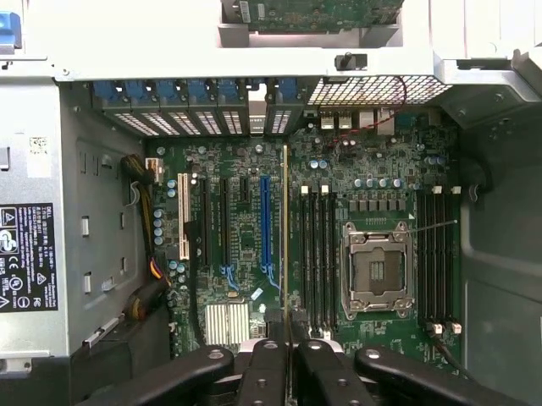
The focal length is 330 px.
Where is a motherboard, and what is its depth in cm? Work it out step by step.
Position in the image: (364, 257)
Edges: (155, 250), (458, 238)
Size in pixels = sqrt((458 - 155)**2 + (250 - 238)**2) = 303 px
Physical size ~ 32.0 cm
Depth = focal length * physical size / size in pixels = 330 * 32.0 / 303 = 34.9 cm
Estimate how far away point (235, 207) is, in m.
0.345
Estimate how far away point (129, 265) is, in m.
0.296
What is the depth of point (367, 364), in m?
0.097
